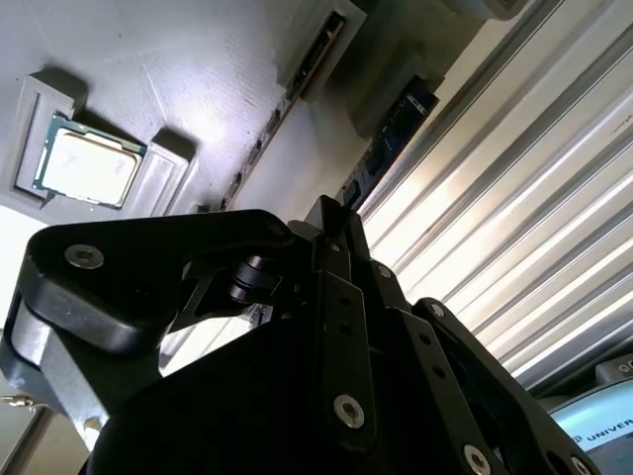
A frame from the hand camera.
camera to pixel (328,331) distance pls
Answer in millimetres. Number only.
76
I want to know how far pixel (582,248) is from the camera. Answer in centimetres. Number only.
22.1
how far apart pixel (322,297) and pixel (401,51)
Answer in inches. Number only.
4.5
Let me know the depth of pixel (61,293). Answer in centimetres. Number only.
6.6
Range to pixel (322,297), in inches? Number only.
3.4
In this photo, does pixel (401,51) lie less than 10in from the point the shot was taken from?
Yes.
